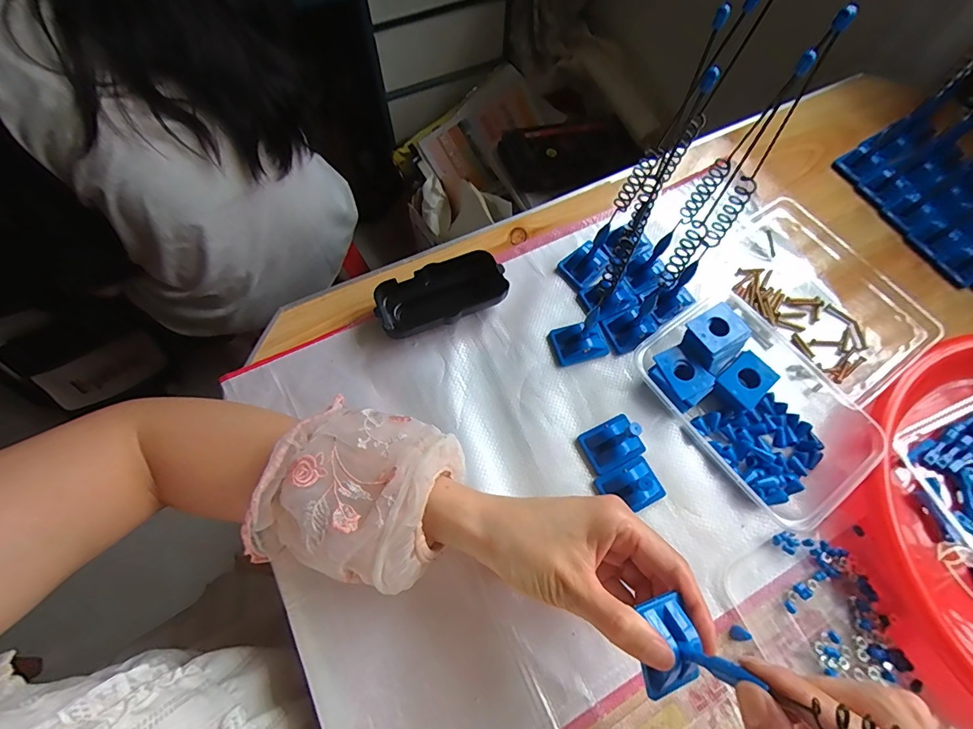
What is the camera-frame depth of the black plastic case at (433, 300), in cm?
38.3
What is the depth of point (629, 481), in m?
0.321
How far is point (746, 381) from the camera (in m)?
0.343
